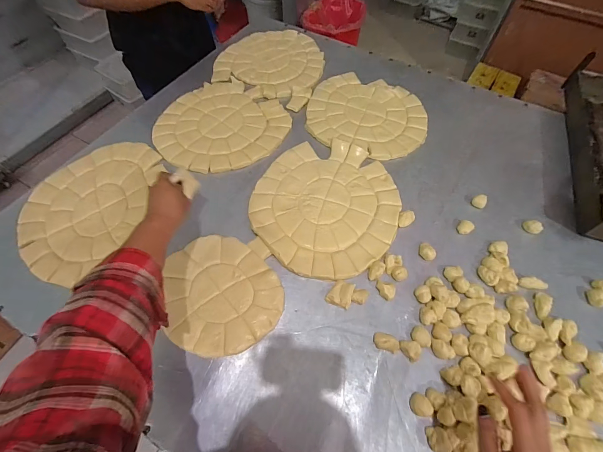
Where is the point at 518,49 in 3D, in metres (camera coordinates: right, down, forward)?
(1.318, -1.073, 1.852)

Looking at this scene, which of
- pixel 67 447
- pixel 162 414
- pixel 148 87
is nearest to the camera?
pixel 67 447

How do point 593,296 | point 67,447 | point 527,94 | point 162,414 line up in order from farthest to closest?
point 527,94
point 593,296
point 162,414
point 67,447

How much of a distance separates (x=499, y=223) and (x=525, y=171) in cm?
19.1

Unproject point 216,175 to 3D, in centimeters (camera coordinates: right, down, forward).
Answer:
(-19.4, -11.4, 70.0)

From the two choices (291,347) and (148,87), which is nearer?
(291,347)

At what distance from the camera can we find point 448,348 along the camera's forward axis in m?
0.500

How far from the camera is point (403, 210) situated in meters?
0.643

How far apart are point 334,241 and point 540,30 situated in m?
2.070

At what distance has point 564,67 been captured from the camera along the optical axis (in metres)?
1.796

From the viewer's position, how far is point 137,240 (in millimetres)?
427

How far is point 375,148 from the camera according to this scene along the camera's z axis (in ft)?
2.407

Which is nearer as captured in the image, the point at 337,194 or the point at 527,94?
the point at 337,194

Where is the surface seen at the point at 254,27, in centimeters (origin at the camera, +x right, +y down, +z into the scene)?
(-33.8, -141.6, 219.2)

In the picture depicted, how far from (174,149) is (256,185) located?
0.777ft

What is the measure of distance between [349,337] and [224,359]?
0.691ft

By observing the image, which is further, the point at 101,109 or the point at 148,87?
the point at 101,109

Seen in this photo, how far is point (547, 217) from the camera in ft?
2.142

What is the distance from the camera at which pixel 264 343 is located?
20.21 inches

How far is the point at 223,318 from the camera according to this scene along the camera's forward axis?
20.72 inches

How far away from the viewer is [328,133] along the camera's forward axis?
30.15 inches

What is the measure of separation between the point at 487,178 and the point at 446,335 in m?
0.408

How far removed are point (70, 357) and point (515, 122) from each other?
1.018 meters
